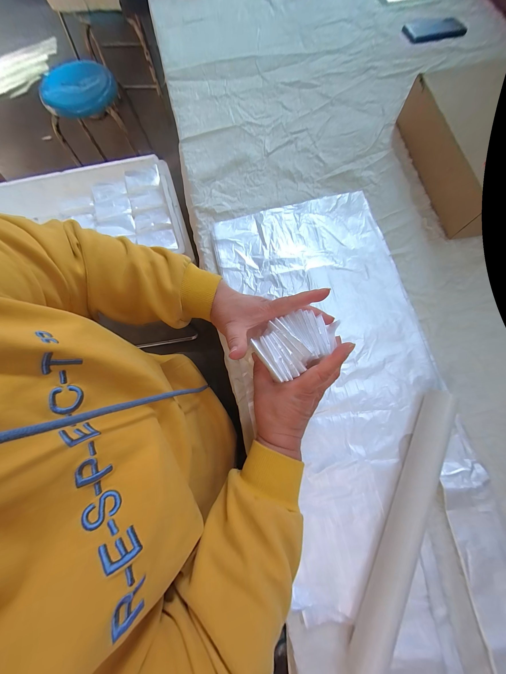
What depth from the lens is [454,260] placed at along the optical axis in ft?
1.327

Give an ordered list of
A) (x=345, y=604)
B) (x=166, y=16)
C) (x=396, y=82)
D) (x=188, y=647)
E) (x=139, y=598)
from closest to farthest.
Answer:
(x=139, y=598), (x=188, y=647), (x=345, y=604), (x=396, y=82), (x=166, y=16)

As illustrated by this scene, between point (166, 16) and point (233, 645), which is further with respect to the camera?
point (166, 16)

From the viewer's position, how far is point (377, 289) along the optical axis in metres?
0.381

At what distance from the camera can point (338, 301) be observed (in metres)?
0.372

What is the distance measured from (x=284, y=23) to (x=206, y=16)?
208 mm

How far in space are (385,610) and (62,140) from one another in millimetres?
1524

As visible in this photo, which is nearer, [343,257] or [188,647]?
[188,647]

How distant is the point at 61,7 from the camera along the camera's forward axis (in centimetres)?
86.4

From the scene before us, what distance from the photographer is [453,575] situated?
11.61 inches

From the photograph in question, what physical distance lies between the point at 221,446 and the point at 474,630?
399 millimetres

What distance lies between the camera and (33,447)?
0.146 metres

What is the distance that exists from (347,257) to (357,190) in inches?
5.68

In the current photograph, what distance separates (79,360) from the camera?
0.591ft

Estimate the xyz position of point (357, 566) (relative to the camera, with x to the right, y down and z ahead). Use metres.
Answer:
(0.137, 0.303, 0.289)

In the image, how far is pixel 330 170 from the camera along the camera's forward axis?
449 millimetres

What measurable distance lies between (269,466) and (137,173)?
2.310 feet

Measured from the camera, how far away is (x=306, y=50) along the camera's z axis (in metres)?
0.538

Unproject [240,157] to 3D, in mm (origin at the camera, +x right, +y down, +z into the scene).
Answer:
(-26, -377, 460)

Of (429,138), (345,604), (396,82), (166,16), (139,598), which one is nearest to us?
(139,598)

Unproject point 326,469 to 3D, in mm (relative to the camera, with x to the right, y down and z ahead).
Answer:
(108, 194, 321)

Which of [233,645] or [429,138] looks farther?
[429,138]

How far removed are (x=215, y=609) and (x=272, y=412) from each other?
6.94 inches
